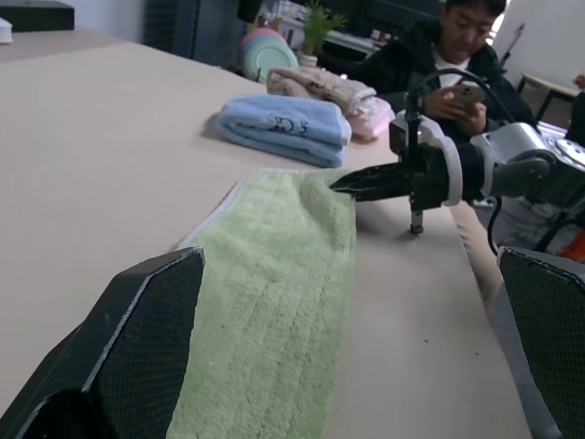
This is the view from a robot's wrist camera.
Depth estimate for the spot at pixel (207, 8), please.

117.2 cm

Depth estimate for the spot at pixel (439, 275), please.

35.6 cm

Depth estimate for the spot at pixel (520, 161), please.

36.3 cm

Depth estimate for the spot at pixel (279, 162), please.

50.0 cm

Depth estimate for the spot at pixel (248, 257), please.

30.0 cm

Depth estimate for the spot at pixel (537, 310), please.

8.4 cm

